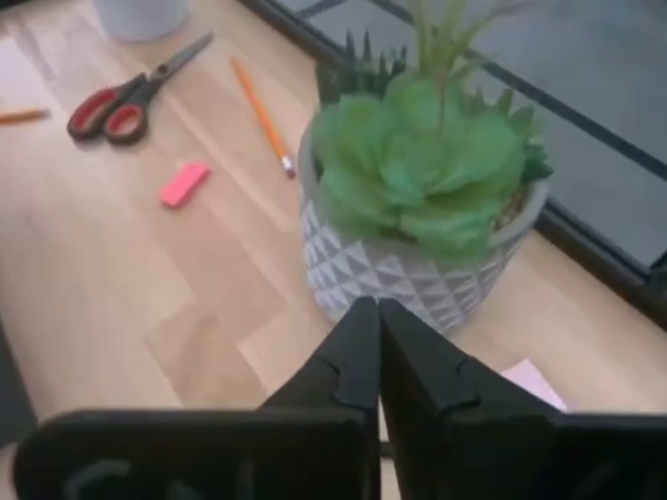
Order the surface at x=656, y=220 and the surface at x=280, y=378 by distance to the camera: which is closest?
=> The surface at x=280, y=378
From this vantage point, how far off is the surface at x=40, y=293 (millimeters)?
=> 321 mm
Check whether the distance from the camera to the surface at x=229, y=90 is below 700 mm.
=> Yep
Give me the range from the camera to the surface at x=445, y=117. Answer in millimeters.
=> 195 mm
